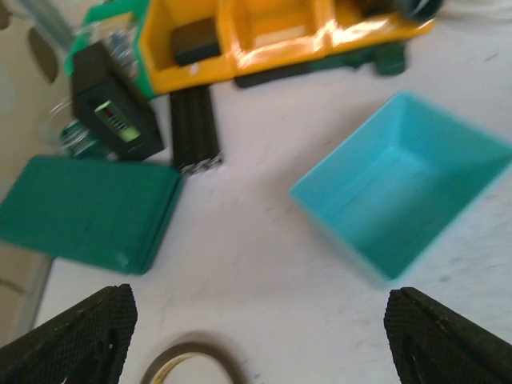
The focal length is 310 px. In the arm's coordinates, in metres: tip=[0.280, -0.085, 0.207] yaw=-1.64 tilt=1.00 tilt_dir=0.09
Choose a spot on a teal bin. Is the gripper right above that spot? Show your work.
Teal bin: pixel (394, 186)
Spot straight below the gripper: (321, 353)
Gap right in the image ≈ 0.086 m
Gap up in the image ≈ 0.147 m
Image right, in the arm's axes = (cos(yaw), sin(yaw)) = (cos(-1.64), sin(-1.64)) = (-0.069, -0.998)
Image up, in the arm's axes = (-sin(yaw), cos(yaw)) = (0.998, -0.069)
Move = gap right × image right + gap up × image up = 0.086 × (-0.069, -0.998) + 0.147 × (0.998, -0.069) = (0.141, -0.096) m
Target = tip + move = (0.280, -0.085) + (0.141, -0.096) = (0.421, -0.181) m
Length of the move = √(0.141² + (-0.096)²) = 0.171 m
Lined up (within 0.02 m)? 0.171 ≥ 0.02, so no
